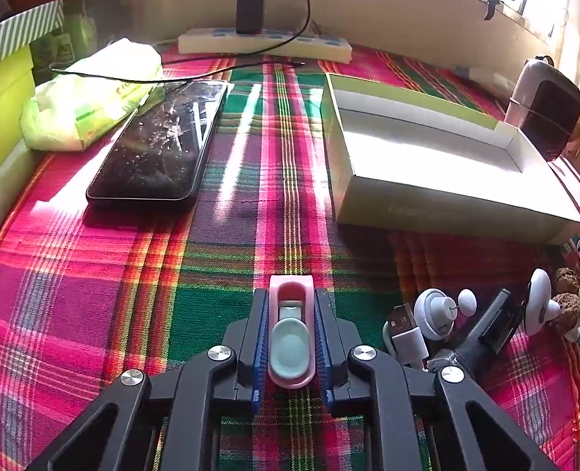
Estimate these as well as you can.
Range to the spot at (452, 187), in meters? It's about 0.203 meters away.
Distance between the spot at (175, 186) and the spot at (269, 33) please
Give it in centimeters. I get 34.4 centimeters.
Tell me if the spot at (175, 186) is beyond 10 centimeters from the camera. yes
